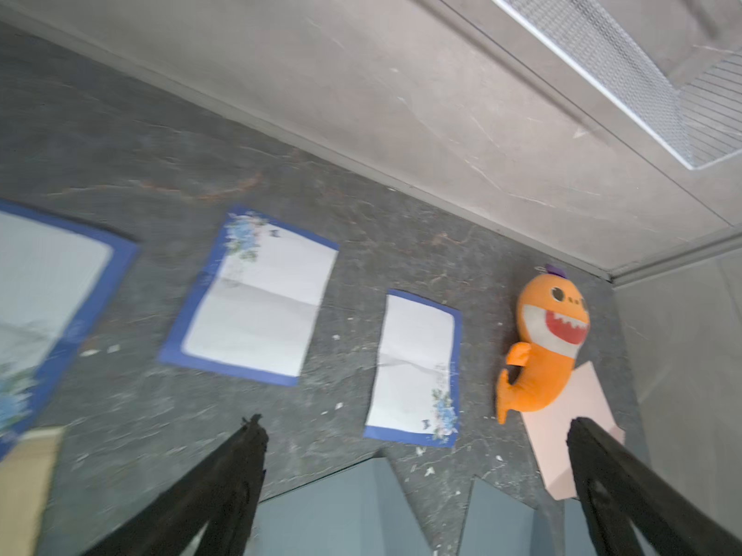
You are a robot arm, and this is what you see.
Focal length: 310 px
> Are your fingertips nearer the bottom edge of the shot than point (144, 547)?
No.
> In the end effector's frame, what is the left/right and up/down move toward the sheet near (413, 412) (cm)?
0.4 cm to the left; 23.2 cm down.
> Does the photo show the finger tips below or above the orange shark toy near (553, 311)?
Below.
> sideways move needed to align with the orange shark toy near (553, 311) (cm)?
20.0 cm to the right.
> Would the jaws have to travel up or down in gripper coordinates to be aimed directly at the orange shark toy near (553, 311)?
Down.
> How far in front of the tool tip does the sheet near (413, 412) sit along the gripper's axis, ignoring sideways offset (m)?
About 0.201 m.
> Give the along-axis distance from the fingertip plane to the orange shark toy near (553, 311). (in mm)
About 317 mm.
